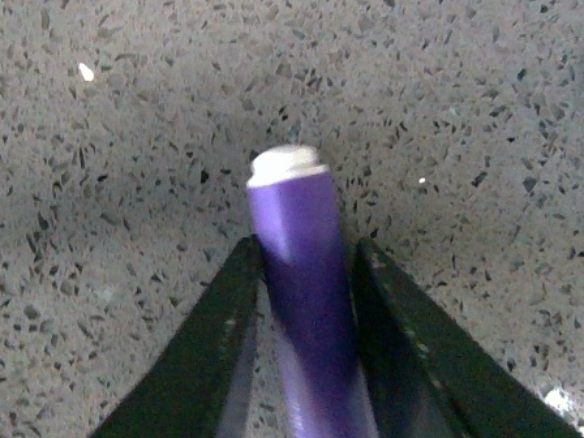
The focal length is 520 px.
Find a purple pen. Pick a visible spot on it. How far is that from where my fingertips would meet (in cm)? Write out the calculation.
Where the fingertips would meet: pixel (298, 259), depth ≈ 10.2 cm
Purple pen: pixel (292, 197), depth ≈ 9.0 cm
Ahead = object depth - fingertip depth = 9.0 - 10.2 = -1.2 cm
Right of the fingertips ≈ -0.2 cm
Down from the fingertips ≈ -1.3 cm
Total distance = √(ahead² + right² + down²) = √((-1.2)² + (-0.2)² + (-1.3)²) = 1.8 cm
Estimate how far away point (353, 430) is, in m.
0.089
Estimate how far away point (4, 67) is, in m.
0.106
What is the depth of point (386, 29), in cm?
11.0
